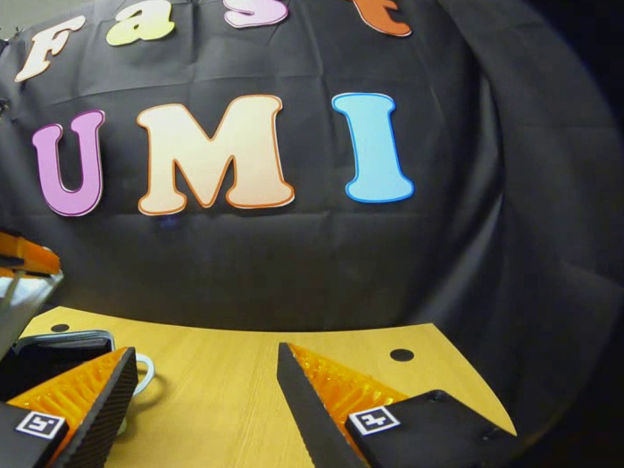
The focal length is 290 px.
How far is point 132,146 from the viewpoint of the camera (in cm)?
57.8

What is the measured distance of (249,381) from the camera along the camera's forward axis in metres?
0.463

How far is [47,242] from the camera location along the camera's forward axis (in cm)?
55.2

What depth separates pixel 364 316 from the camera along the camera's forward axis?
2.249 ft

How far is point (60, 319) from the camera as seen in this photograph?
1.818ft

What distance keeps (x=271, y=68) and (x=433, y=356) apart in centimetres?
89.1

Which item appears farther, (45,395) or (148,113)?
(148,113)

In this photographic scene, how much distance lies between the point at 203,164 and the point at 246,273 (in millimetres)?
306

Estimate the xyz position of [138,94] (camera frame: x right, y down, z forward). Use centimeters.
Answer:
(-43.4, -44.8, 58.7)

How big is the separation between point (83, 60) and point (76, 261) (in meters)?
0.782

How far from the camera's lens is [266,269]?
63.9cm

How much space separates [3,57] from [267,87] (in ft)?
4.329

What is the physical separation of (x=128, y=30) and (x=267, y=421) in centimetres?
126.9

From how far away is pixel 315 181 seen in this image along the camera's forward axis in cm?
64.0

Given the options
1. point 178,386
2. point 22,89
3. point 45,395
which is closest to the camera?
point 45,395

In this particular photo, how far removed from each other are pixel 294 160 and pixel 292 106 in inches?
6.63

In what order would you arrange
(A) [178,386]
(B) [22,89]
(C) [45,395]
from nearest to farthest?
(C) [45,395]
(A) [178,386]
(B) [22,89]

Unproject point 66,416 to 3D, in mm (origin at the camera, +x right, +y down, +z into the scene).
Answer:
(-73, 74, 50)

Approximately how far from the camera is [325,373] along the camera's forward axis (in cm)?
11.8

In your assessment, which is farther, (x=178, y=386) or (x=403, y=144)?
(x=403, y=144)

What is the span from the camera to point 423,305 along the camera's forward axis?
28.03 inches

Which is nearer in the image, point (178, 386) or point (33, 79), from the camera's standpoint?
point (178, 386)

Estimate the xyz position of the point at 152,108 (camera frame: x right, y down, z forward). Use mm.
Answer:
(-388, -384, 594)
